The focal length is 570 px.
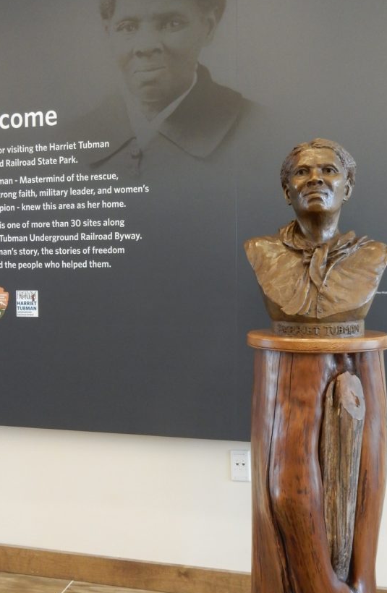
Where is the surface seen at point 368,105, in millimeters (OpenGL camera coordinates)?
(635, 691, -2089)

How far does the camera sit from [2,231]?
8.15 feet

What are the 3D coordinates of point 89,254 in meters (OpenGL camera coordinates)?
(-0.43, 0.18, -2.37)

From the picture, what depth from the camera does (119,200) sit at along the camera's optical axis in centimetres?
232

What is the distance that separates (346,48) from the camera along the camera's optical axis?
82.6 inches

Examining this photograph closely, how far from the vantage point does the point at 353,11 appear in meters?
2.08

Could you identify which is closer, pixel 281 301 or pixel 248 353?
pixel 281 301

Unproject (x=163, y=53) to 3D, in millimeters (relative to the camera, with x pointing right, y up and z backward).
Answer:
(-119, 949, -2252)

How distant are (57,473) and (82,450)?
17 cm

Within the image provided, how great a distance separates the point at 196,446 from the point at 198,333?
48cm

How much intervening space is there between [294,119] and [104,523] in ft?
6.10

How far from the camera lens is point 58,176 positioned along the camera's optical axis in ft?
7.85

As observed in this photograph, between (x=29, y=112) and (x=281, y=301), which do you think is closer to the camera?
(x=281, y=301)

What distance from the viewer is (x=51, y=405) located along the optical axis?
2438 mm

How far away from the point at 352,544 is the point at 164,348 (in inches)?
43.3

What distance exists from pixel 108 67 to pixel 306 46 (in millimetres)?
781

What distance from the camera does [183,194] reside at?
2264 millimetres

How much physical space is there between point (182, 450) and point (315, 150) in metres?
1.38

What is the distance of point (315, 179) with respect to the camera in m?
1.49

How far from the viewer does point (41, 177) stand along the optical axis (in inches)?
95.1
